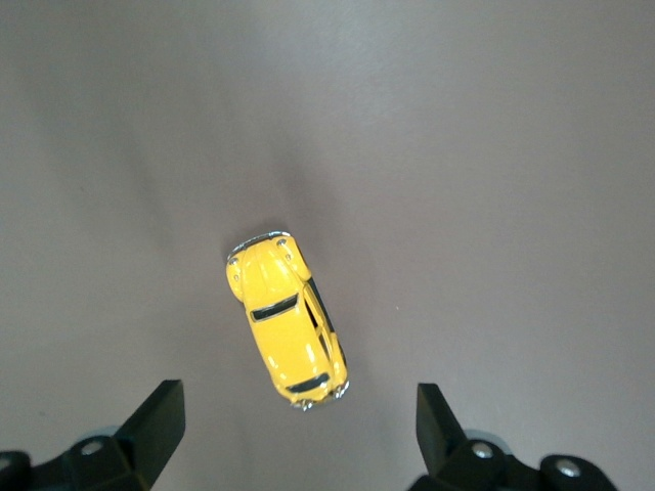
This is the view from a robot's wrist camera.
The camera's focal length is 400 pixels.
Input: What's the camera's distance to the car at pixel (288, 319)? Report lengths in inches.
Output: Its depth is about 8.7 inches.
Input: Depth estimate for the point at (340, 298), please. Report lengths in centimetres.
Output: I'd estimate 25.5 centimetres.
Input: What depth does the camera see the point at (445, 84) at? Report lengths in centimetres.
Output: Estimated at 23.9 centimetres.
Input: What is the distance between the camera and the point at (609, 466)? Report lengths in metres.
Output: Roughly 0.263 metres.
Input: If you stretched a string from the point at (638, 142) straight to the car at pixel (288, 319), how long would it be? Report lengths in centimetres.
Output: About 23.7 centimetres.
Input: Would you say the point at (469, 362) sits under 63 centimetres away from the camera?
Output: Yep.
